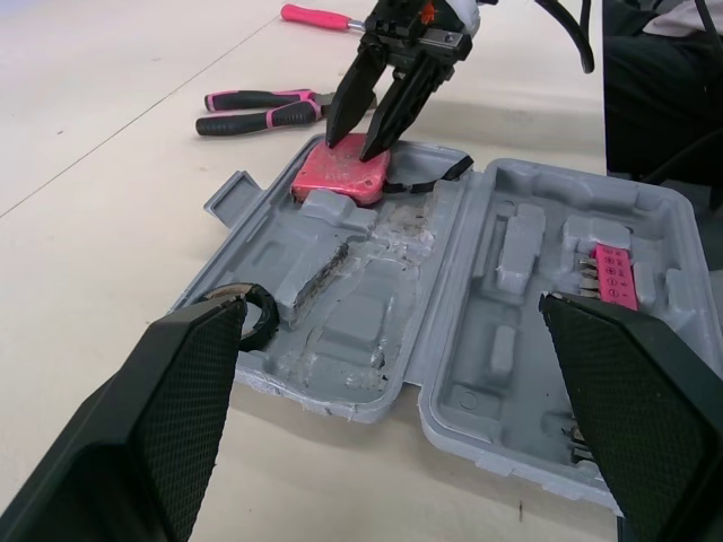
more remote of the point at (697, 262) and the point at (438, 463) = point at (697, 262)
which farther the point at (672, 410) vs the point at (318, 190) = point at (318, 190)
3D distance between the point at (672, 410) and the point at (318, 190) (cm) = 24.9
